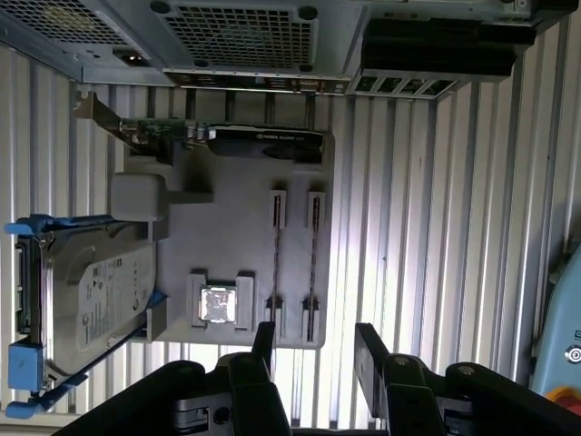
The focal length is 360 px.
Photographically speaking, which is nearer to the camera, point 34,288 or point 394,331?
point 34,288

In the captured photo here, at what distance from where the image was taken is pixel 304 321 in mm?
335

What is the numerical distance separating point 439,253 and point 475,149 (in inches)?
4.24

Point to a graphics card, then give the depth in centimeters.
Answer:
(259,141), 27.4 centimeters

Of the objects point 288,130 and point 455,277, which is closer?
point 288,130

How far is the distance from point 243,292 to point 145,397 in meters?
0.258

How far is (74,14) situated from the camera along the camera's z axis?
23.6 cm

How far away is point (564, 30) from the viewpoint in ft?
1.107

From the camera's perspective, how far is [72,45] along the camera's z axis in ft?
0.955

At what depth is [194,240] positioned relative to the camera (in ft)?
1.155

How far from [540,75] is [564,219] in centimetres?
14.2

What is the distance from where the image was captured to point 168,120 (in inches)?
10.80

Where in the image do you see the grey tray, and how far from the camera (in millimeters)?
[236,218], 350 millimeters

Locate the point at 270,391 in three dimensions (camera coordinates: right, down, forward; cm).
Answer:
(-0.5, 4.3, 8.9)

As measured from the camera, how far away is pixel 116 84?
347mm

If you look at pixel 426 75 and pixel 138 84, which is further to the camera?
pixel 138 84

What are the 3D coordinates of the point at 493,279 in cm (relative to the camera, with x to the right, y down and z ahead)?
(20.3, 5.8, 35.8)

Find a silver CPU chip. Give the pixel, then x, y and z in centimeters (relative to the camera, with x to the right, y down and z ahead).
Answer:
(219, 305), at (-7.0, 8.1, 34.7)

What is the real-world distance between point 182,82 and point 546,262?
39.3 centimetres

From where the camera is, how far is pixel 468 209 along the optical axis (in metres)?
0.354
